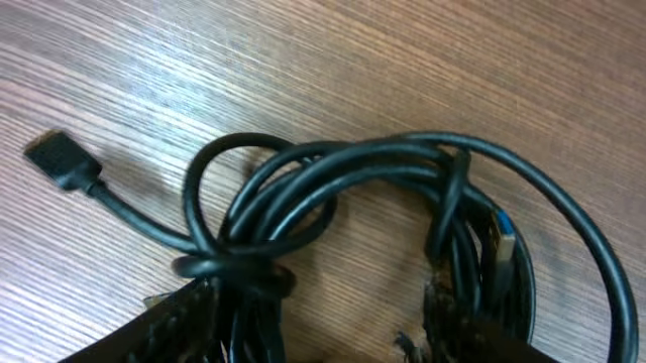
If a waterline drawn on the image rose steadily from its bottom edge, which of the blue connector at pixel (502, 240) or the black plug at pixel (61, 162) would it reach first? the blue connector
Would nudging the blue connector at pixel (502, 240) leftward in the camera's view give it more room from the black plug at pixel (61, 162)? no
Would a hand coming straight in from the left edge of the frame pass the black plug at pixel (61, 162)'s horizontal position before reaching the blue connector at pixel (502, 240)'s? yes
